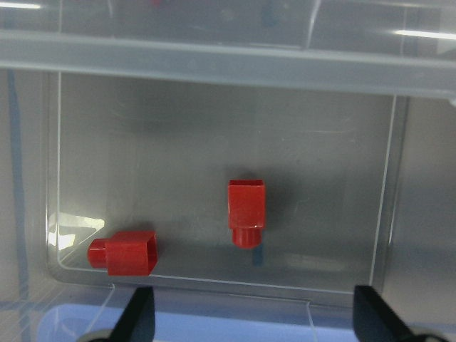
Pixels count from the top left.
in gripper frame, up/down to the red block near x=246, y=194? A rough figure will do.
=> For the arm to point straight at the red block near x=246, y=194, its up/down shift in the gripper's own frame is 1 inch up.
